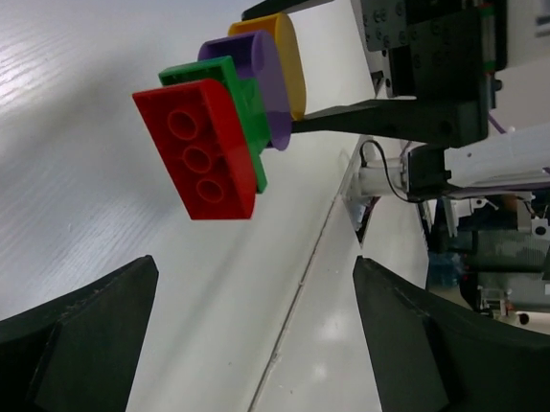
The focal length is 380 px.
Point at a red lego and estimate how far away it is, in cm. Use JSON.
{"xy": [191, 118], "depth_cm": 14.3}
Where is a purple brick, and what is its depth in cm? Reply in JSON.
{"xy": [252, 51], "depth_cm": 17.4}
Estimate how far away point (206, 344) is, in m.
0.34
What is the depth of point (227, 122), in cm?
15.0
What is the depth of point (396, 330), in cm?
10.1
